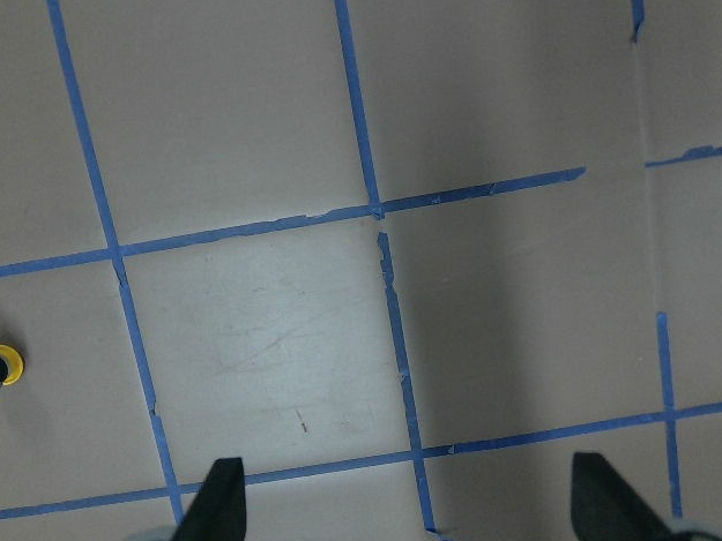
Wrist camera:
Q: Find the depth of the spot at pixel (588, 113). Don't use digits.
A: forty-five centimetres
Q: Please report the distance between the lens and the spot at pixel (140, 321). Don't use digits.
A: fifty centimetres
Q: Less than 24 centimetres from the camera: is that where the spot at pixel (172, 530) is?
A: no
